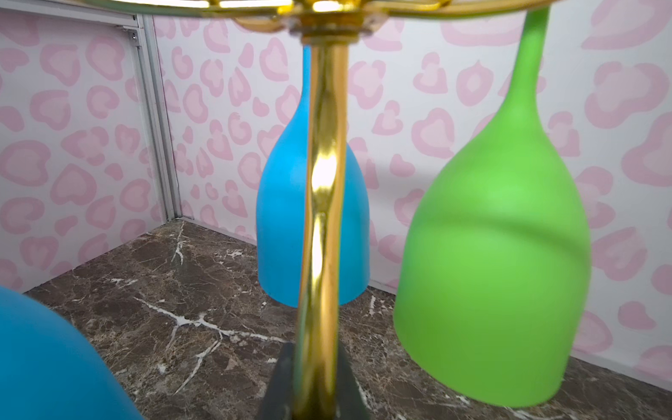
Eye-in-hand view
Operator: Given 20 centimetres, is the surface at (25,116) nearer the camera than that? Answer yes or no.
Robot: No
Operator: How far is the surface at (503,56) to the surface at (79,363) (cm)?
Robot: Roughly 44.3 centimetres
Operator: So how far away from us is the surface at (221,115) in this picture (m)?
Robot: Roughly 0.537 metres
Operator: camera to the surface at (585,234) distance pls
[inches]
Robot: Roughly 4.9 inches
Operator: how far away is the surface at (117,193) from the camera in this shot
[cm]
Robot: Roughly 56.1 centimetres
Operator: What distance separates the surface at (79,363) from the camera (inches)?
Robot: Roughly 3.3 inches
